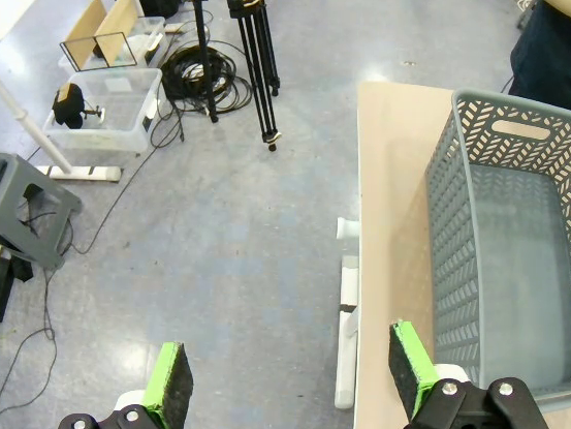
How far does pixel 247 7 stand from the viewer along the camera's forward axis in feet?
3.005

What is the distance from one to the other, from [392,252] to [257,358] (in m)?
0.910

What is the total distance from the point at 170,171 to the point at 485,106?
1316 mm

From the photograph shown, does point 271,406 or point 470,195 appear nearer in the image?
point 470,195

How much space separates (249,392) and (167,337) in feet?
1.104

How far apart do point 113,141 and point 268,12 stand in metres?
1.108

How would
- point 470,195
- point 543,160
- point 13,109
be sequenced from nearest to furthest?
point 470,195 → point 543,160 → point 13,109

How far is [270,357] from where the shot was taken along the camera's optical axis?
1.171 metres

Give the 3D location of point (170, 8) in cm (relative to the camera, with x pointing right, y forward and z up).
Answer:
(-66.6, 186.8, 119.1)

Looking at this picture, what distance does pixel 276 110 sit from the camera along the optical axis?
1574 mm

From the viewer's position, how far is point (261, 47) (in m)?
1.306

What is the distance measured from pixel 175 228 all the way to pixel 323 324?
0.646 metres

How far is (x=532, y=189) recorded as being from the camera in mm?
420

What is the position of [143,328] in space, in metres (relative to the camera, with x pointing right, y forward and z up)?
(-0.506, 1.213, -0.397)

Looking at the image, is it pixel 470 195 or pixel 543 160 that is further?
pixel 543 160

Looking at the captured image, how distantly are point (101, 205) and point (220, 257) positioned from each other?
576 mm

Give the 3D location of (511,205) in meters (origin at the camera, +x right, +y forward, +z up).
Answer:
(0.284, 0.411, 0.014)

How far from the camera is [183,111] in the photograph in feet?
5.252

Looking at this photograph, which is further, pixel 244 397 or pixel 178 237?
pixel 178 237

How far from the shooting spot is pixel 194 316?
4.030 feet

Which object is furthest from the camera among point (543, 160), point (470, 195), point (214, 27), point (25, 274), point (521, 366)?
point (214, 27)

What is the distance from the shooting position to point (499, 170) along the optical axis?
43.2 cm

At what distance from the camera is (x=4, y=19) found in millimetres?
670
